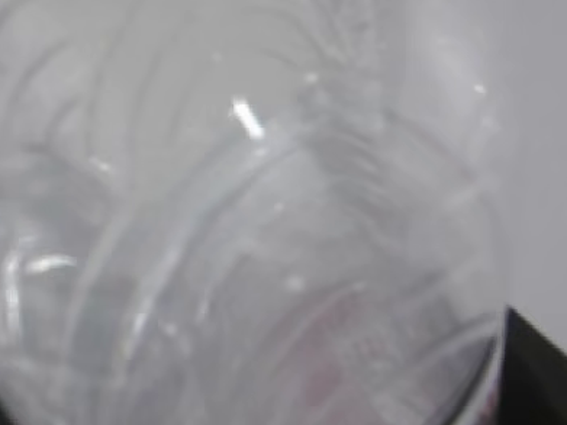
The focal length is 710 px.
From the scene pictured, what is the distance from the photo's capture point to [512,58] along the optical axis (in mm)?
304

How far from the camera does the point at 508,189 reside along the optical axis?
0.30m

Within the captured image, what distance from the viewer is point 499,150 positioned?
0.992 feet

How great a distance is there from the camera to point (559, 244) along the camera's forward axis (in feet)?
0.97

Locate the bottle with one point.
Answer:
(255, 329)
